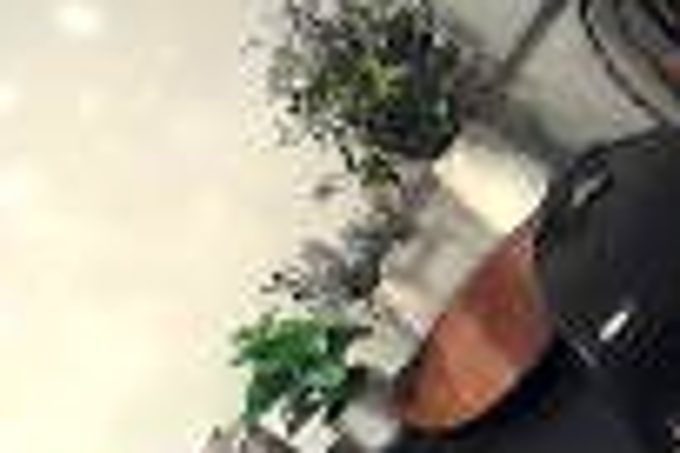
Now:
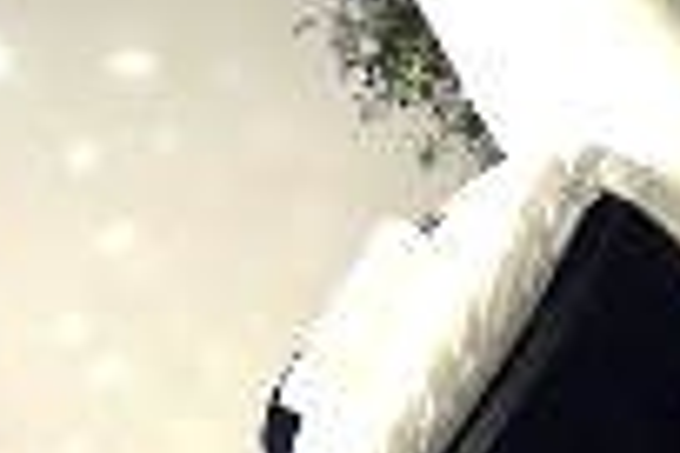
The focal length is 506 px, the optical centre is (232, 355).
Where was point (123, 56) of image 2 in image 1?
[72, 13]
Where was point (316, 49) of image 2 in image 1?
[254, 68]
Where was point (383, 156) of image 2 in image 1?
[285, 177]
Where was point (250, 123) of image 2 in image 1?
[173, 113]
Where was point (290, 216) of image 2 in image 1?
[188, 208]
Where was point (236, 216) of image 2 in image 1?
[139, 196]
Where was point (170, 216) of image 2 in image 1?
[75, 181]
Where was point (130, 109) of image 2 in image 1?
[64, 69]
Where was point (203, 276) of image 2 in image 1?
[94, 245]
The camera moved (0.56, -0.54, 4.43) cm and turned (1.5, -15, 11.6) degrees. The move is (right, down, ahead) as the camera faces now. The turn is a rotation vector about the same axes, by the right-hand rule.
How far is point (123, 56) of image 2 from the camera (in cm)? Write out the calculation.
Same point in image 1: (72, 13)
Lens distortion: too large to triangulate
Depth by eye ≈ 71.7 cm
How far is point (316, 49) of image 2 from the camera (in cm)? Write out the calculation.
Same point in image 1: (254, 68)
Lens distortion: too large to triangulate
Depth by eye ≈ 61.8 cm
